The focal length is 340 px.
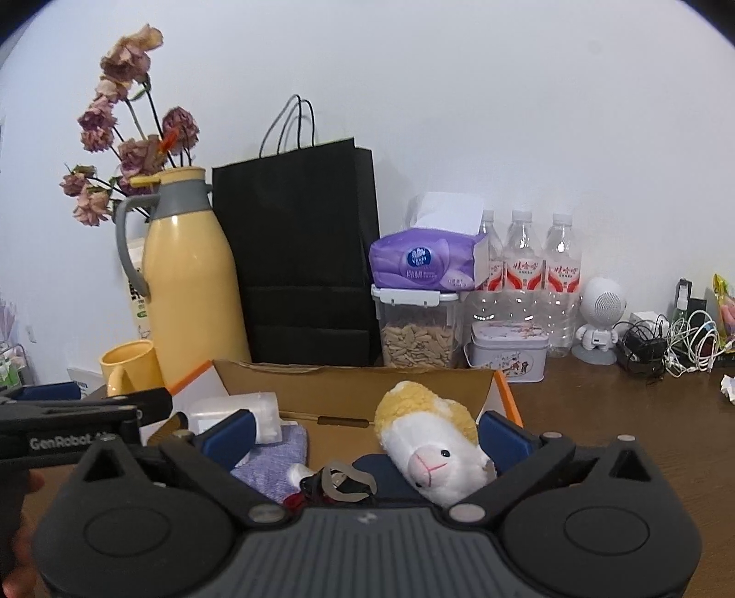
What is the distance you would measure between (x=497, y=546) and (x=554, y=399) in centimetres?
40.4

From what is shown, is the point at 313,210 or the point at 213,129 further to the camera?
the point at 213,129

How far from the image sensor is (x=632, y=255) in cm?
44.4

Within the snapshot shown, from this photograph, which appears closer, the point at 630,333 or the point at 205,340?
the point at 205,340

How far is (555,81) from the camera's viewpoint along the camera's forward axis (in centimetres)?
37.7

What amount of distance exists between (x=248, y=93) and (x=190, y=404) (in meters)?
0.548

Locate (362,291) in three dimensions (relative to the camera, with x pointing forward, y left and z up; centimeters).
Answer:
(46.0, 0.8, 5.4)

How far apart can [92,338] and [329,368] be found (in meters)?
0.960

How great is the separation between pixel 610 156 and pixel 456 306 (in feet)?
1.255

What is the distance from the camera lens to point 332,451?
327 mm

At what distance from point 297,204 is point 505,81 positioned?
387mm

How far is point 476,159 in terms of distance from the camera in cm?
46.3

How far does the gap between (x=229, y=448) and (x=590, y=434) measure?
36.1 cm

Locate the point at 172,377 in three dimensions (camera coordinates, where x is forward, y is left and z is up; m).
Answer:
(0.405, 0.264, -0.061)

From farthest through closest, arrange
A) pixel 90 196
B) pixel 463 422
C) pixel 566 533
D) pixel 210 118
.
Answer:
1. pixel 210 118
2. pixel 90 196
3. pixel 463 422
4. pixel 566 533

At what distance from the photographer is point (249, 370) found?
0.375 meters

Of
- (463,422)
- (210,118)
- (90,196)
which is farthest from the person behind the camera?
(210,118)

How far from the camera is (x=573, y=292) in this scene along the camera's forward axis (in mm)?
446

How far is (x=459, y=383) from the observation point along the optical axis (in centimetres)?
33.0

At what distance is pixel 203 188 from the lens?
38.7cm

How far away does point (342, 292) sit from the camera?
467 mm

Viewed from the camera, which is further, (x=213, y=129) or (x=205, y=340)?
(x=213, y=129)

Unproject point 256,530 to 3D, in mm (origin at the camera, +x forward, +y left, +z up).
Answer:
(51, 20, -35)
